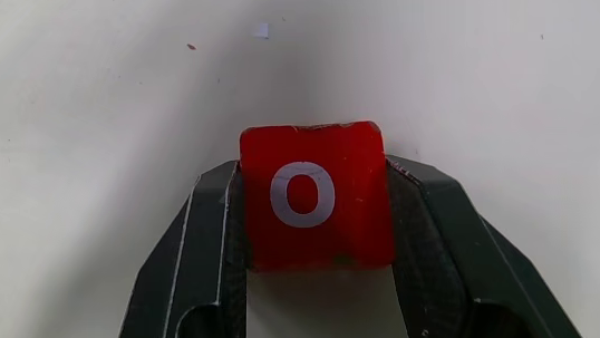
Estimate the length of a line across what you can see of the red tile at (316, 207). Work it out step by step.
Physical span ≈ 3.0 cm
Opposite edges: (313, 127), (319, 266)
Apparent span = √((319 - 313)² + (266 - 127)²) = 139 px
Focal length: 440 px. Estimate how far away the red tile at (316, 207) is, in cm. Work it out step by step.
Distance from the camera = focal length · physical span / apparent span = 440 · 3.0 / 139 = 9.5 cm
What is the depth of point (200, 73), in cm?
11.6
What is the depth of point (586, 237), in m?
0.097
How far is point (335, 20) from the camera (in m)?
0.121
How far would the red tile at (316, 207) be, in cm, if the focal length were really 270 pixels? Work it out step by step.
Distance from the camera = focal length · physical span / apparent span = 270 · 3.0 / 139 = 5.8 cm
